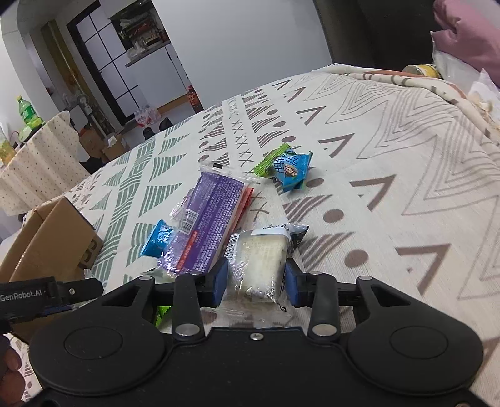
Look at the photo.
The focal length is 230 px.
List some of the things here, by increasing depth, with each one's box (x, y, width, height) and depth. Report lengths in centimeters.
1. blue candy wrapper: [139, 220, 36, 38], 20.7 cm
2. blue candy wrapper: [273, 148, 40, 44], 21.8 cm
3. yellow tin can: [403, 64, 39, 15], 26.9 cm
4. cardboard box: [79, 129, 29, 33], 166.0 cm
5. cardboard box: [102, 134, 28, 27], 182.2 cm
6. white plastic bag: [134, 104, 27, 23], 221.2 cm

